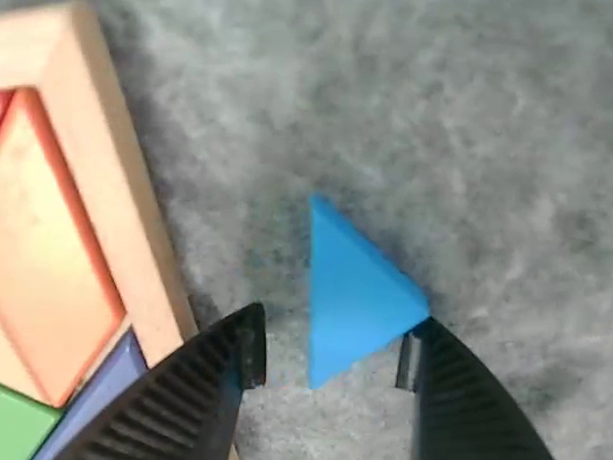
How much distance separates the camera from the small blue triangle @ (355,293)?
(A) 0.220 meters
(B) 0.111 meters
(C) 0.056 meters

(B)

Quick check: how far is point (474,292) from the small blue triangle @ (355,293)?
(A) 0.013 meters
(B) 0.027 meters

(B)

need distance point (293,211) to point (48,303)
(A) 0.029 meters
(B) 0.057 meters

(B)

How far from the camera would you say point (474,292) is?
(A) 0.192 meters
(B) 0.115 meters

(B)

